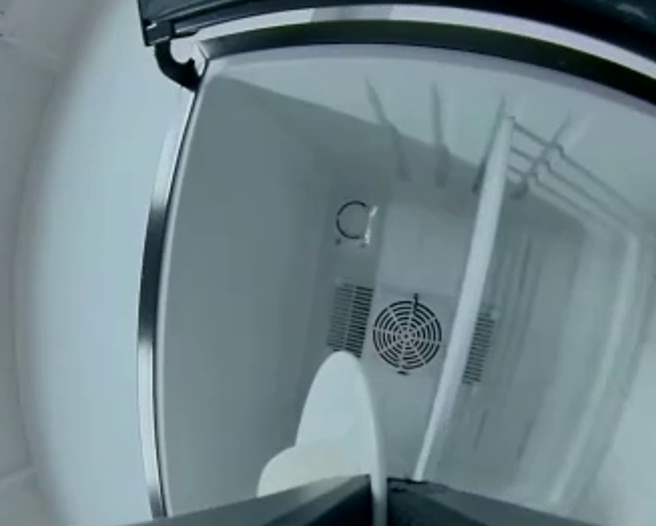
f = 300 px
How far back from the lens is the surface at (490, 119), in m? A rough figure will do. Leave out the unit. 0.17
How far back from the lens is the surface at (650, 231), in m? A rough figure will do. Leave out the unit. 0.20
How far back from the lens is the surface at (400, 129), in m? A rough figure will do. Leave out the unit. 0.23
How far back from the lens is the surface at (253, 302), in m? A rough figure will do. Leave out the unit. 0.28
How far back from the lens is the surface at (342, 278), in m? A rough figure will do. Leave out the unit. 0.37
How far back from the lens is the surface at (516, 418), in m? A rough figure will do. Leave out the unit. 0.28
